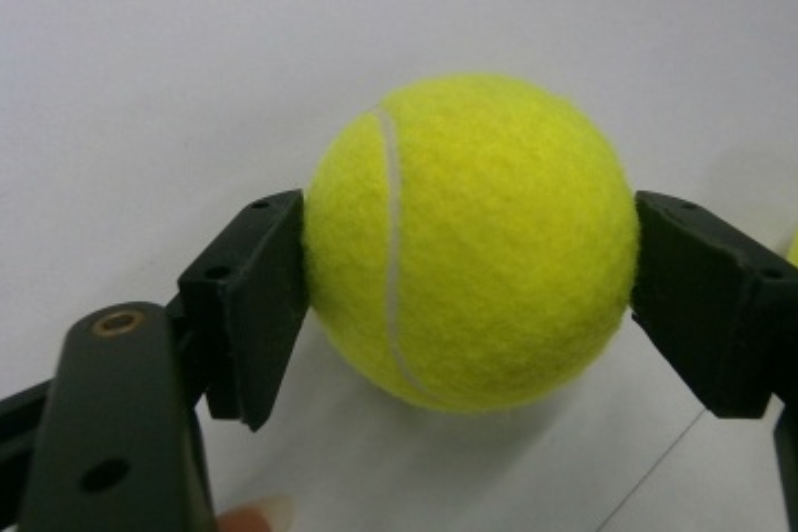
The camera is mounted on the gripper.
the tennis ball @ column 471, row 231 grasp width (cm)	6.5
